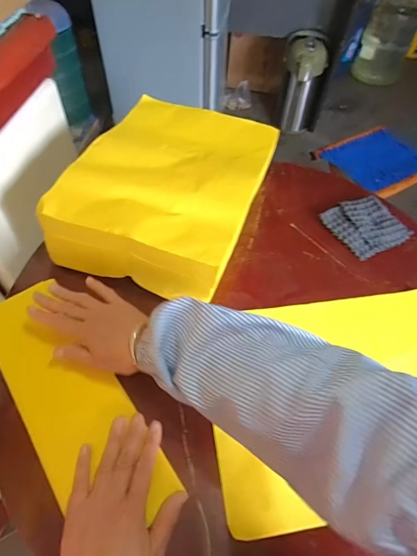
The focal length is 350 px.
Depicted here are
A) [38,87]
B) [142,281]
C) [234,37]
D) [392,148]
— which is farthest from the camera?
[234,37]

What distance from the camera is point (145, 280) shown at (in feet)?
1.685

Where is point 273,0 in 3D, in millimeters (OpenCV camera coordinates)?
(299, -1283, 1608)

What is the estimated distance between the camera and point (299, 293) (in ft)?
1.818

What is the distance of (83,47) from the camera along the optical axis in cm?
149.0

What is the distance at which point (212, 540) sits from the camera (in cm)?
36.0

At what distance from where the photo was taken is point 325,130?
177.6cm

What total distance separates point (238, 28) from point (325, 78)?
56.2 centimetres

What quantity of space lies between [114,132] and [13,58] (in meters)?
0.167

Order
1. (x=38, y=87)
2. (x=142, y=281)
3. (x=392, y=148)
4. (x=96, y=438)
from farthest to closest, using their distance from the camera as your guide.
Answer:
1. (x=392, y=148)
2. (x=38, y=87)
3. (x=142, y=281)
4. (x=96, y=438)

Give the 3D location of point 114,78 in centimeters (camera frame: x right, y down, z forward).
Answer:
(-31.9, -67.2, 117.5)

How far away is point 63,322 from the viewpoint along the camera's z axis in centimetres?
43.9

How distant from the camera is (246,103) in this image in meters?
1.796

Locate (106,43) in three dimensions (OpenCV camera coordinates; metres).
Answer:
(-0.324, -0.747, 1.108)

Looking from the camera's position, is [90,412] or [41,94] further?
[41,94]

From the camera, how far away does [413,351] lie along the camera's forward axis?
524 mm

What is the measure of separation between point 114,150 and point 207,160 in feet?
0.500

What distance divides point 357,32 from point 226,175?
202.4cm

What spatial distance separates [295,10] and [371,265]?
5.070 ft

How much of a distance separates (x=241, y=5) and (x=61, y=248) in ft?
5.806

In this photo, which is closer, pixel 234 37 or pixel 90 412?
pixel 90 412

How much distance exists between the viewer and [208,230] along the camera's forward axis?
47.3 centimetres

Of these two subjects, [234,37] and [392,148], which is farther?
[234,37]
